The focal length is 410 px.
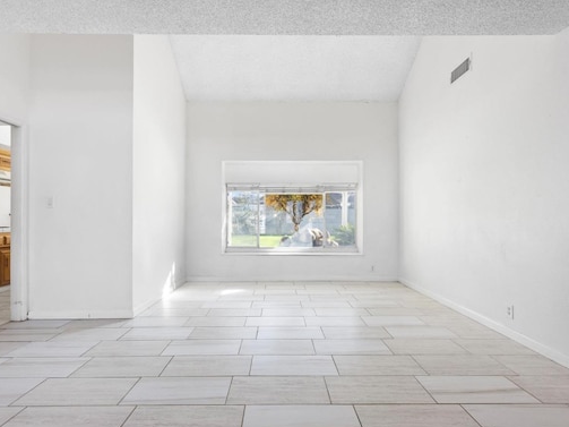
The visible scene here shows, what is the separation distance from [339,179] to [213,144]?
2235mm

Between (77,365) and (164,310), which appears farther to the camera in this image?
(164,310)

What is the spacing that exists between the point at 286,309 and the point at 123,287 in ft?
5.71

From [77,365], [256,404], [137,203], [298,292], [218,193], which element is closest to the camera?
[256,404]

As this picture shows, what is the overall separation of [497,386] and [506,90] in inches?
96.5

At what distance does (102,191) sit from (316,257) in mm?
3789

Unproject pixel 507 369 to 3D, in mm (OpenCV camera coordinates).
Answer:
(1470, 1031, 2678)

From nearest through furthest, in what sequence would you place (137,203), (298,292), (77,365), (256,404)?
(256,404), (77,365), (137,203), (298,292)

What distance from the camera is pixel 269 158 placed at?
6809mm

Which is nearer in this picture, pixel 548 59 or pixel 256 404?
pixel 256 404

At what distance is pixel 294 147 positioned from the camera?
6.81m

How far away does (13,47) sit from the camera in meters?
3.83

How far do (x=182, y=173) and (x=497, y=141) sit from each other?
452 cm

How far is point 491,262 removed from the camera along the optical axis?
377 cm

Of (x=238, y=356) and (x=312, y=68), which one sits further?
(x=312, y=68)

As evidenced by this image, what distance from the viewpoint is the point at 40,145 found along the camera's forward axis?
4.04 m

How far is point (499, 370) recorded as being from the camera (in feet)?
8.71

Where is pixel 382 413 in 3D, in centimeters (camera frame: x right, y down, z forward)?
(50, 101, 203)

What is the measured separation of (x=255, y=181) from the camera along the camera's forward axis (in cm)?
703

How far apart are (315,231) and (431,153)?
2.57m

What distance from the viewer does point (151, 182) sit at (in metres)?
4.76

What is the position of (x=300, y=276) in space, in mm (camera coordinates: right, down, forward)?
(266, 1071, 6833)

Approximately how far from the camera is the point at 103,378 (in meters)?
2.48
